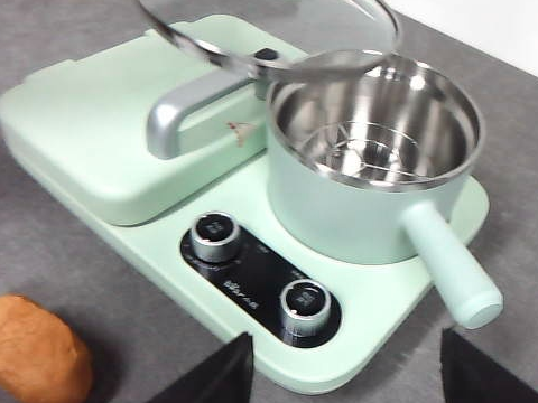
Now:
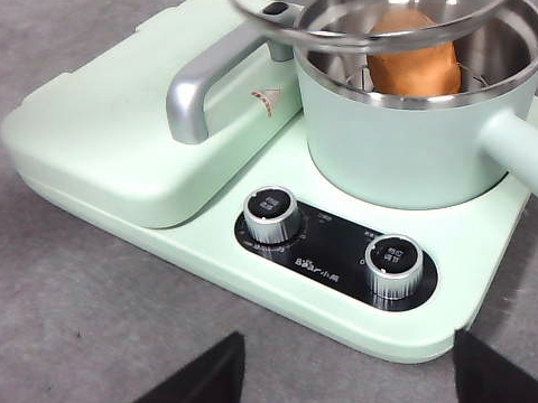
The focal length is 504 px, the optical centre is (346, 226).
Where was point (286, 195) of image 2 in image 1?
[231, 223]
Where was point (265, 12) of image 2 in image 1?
[255, 56]
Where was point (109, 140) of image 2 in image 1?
[91, 137]
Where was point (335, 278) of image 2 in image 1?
[254, 305]
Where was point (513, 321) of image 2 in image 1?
[403, 375]
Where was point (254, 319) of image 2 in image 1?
[181, 322]
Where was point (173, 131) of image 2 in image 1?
[148, 143]
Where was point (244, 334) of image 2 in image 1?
[169, 333]
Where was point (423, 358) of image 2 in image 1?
[309, 392]
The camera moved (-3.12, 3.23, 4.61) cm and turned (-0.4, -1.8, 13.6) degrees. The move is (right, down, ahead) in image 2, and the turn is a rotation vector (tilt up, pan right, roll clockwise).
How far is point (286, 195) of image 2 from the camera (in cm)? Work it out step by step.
In image 1: (231, 223)
Lens distortion: small
Corrected for the turn = (231, 223) rotated by (0.4, 1.8, -13.6) degrees = (249, 245)
Parallax in y = 245 - 195 = 50 px
Pixels from centre = 245 - 226 = 19 px
Depth = (focal length * move down - pixels from centre * move ahead) / parallax = (504 * 3.23 - 19 * 4.61) / 50 = (1627.92 - 87.59) / 50 = 1540.33 / 50 = 30.8 cm
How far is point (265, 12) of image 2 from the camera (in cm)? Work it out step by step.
In image 1: (255, 56)
Lens distortion: small
Corrected for the turn = (255, 56) rotated by (0.4, 1.8, -13.6) degrees = (233, 77)
Parallax in y = 77 - 12 = 65 px
Pixels from centre = 77 - 226 = -149 px
Depth = (focal length * move down - pixels from centre * move ahead) / parallax = (504 * 3.23 - (-149) * 4.61) / 65 = (1627.92 - (-686.89)) / 65 = 2314.81 / 65 = 35.6 cm
